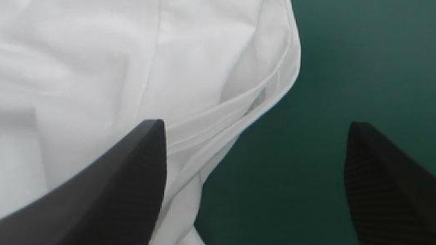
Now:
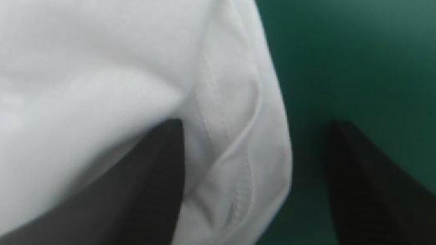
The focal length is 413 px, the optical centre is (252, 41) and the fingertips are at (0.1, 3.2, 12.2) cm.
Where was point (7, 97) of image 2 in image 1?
[163, 24]
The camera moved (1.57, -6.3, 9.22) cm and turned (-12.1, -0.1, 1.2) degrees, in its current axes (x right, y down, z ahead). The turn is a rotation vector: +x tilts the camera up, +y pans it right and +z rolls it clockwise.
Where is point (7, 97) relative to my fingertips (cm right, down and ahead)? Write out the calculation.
In image 1: (163, 24)
Lens distortion: small
Without the rotation = (163, 24) rotated by (12.1, 0.1, -1.2) degrees = (160, -63)
Shift in y = -63 - 97 = -160 px
Pixels from centre = -63 - 41 = -104 px
Depth = (focal length * move down - pixels from centre * move ahead) / shift = (413 * (-6.3) - (-104) * 9.22) / (-160) = (-2601.9 - (-958.88)) / (-160) = -1643.02 / (-160) = 10.3 cm
Right of the camera = (x - centre x) * depth / focal length = (7 - 252) * 10.3 / 413 = -6.1 cm
Down from the camera = (y - centre y) * depth / focal length = (97 - 41) * 10.3 / 413 = 1.4 cm
From the fingertips = (right, down, depth) - fingertips = (-6.1, 1.4, 10.3) - (0.1, 3.2, 12.2) = (-6.2, -1.8, -1.9) cm
Between the fingers? no
